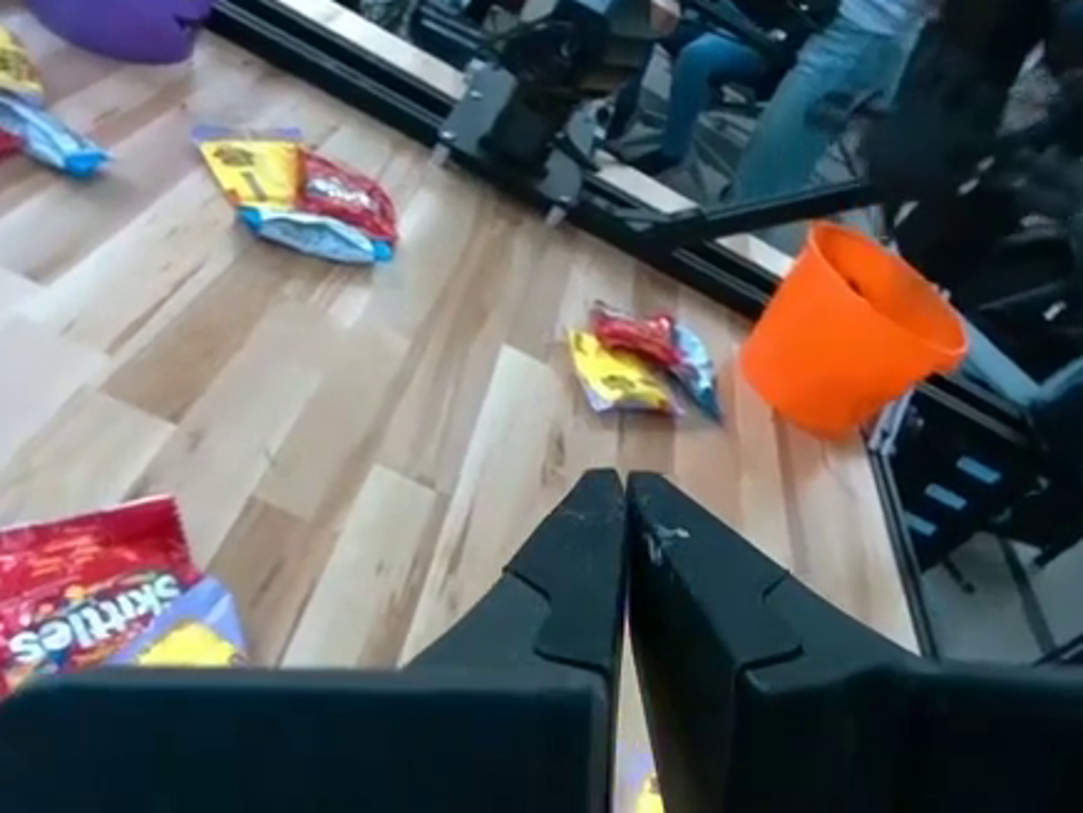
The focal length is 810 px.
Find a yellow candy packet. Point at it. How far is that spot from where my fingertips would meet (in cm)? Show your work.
Where the fingertips would meet: at (631, 513), depth ≈ 11.0 cm
Yellow candy packet: at (249, 155), depth ≈ 53.2 cm
Ahead = object depth - fingertip depth = 53.2 - 11.0 = 42.2 cm
Right of the fingertips ≈ -21.4 cm
Down from the fingertips ≈ -16.3 cm
Total distance = sqrt(ahead^2 + right^2 + down^2) = sqrt(42.2^2 + (-21.4)^2 + (-16.3)^2) = 50.0 cm
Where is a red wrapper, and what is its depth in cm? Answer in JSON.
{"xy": [50, 590], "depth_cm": 28.4}
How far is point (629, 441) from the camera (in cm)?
52.1
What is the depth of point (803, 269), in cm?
61.4
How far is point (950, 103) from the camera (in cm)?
47.5
